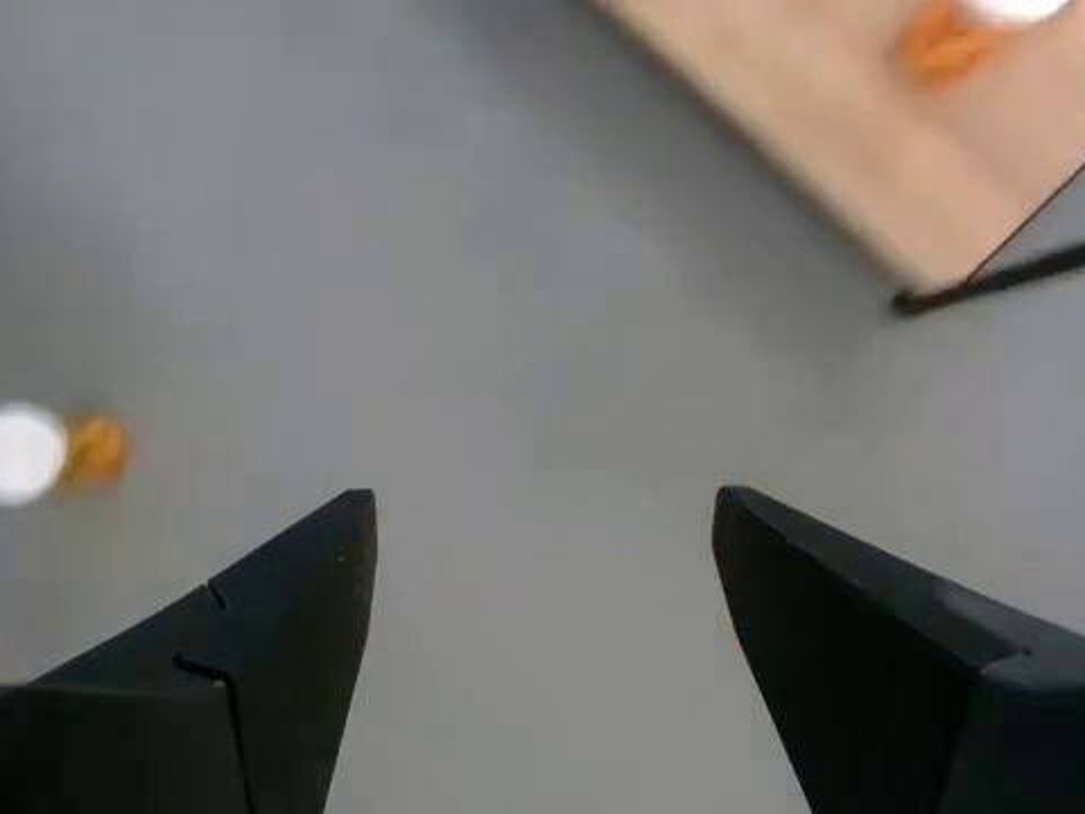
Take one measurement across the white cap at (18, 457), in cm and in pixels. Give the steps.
Physical span ~ 5.1 cm
Edges: (18, 403), (18, 505)
Apparent span = 505 - 403 = 102 px
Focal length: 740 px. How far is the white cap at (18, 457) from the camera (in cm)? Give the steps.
Depth = focal length * physical span / apparent span = 740 * 5.1 / 102 = 37.0 cm
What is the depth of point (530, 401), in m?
0.400
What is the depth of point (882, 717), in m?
0.069
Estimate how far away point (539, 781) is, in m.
0.395
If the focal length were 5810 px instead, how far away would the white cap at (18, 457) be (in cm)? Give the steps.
Depth = focal length * physical span / apparent span = 5810 * 5.1 / 102 = 290.5 cm
